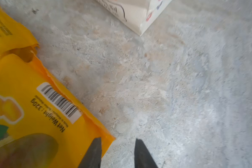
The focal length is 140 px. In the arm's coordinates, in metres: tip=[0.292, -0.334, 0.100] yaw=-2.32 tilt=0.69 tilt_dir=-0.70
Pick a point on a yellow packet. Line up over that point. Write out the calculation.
Yellow packet: pixel (13, 82)
Spot straight below the gripper: (118, 122)
Error right in the picture ≈ -0.101 m
Error up in the picture ≈ 0.043 m
Picture right, in the arm's axes = (cos(yaw), sin(yaw)) = (cos(-2.32), sin(-2.32)) = (-0.681, -0.732)
Picture up, in the arm's axes = (-sin(yaw), cos(yaw)) = (0.732, -0.681)
Move = error right × picture right + error up × picture up = -0.101 × (-0.681, -0.732) + 0.043 × (0.732, -0.681) = (0.100, 0.045) m
Goal = tip + move = (0.292, -0.334) + (0.100, 0.045) = (0.392, -0.289) m
Distance to move = √(0.100² + 0.045²) = 0.110 m
Lined up already (within 0.02 m)? 0.110 ≥ 0.02, so no
